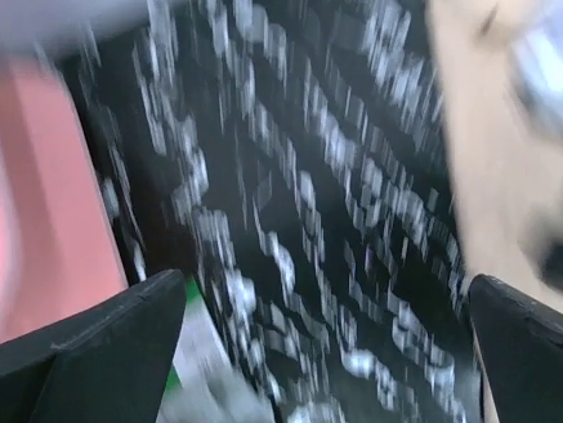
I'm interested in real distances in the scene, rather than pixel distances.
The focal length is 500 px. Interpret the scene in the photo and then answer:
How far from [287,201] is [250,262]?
7.6cm

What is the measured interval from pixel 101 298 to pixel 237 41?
0.335 metres

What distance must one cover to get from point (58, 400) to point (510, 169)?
49.9 centimetres

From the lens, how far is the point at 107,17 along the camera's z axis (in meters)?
0.674

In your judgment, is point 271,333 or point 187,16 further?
point 187,16

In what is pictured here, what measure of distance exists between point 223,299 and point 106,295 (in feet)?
0.377

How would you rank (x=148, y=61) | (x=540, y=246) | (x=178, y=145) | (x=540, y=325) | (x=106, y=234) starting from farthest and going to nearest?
(x=148, y=61) > (x=178, y=145) > (x=106, y=234) > (x=540, y=246) > (x=540, y=325)

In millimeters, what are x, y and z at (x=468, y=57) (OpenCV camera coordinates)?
(210, -173, 547)

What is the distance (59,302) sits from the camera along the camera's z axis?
524 millimetres

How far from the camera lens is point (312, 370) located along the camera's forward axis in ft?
1.577

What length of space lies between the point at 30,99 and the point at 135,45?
0.456 ft

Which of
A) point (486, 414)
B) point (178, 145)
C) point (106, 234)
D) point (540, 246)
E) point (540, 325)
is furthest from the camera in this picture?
point (178, 145)

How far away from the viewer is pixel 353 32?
594 millimetres

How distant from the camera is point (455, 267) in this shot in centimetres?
48.3

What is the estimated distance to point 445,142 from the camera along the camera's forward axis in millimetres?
526

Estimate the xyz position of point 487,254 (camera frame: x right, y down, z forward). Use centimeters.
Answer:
(20.5, 4.3, 47.9)

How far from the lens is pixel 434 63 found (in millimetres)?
558

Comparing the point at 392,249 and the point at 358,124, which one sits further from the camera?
the point at 358,124

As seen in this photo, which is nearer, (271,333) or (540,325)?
(540,325)

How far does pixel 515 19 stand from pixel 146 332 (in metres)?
0.569

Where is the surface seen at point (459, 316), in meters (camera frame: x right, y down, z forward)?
(0.172, 0.101, 0.468)

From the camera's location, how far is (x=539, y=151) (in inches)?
19.44

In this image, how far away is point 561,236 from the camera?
465 millimetres
